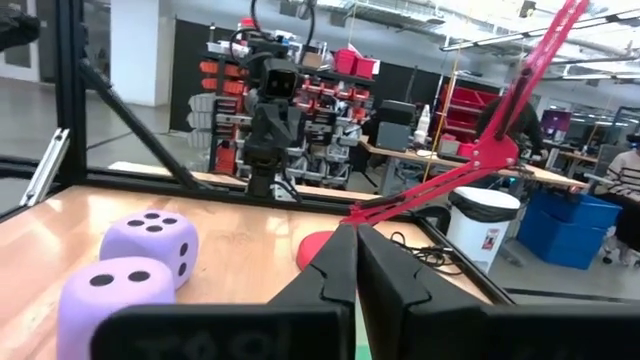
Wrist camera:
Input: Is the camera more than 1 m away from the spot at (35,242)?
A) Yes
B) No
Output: B) No
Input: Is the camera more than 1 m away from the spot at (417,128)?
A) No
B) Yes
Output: B) Yes
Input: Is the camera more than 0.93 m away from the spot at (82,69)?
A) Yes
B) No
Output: B) No
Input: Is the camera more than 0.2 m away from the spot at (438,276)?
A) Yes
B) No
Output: B) No
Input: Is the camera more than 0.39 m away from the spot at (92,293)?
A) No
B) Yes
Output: A) No
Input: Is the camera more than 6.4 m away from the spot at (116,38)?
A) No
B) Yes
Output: A) No
